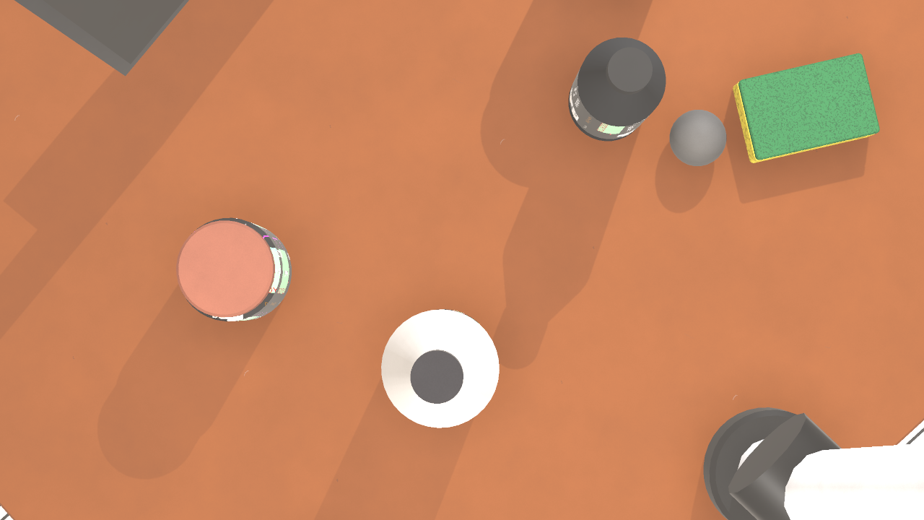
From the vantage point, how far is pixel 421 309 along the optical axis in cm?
112.1

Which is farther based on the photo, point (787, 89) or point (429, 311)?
point (787, 89)

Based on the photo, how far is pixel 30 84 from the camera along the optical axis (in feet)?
3.697

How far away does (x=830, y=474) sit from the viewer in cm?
86.6

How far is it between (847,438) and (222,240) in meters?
0.498

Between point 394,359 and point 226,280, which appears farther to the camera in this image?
point 226,280

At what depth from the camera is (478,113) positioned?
1.126 meters

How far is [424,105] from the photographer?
1.126 meters

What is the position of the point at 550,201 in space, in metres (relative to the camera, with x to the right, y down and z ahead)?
(0.068, -0.046, 1.123)

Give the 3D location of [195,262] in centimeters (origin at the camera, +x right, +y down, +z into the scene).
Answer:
(-18.9, 0.2, 102.8)

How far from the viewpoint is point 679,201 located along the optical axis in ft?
3.685

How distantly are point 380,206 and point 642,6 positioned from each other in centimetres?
25.6

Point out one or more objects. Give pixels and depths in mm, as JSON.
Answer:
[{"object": "sponge", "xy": [805, 107], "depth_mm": 1096}, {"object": "bottle", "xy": [616, 89], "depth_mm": 977}]

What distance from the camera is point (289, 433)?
1118 millimetres

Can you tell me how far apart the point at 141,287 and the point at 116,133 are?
0.121m

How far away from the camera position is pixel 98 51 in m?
0.936

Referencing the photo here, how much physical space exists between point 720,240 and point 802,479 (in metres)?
0.261

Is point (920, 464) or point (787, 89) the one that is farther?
point (787, 89)
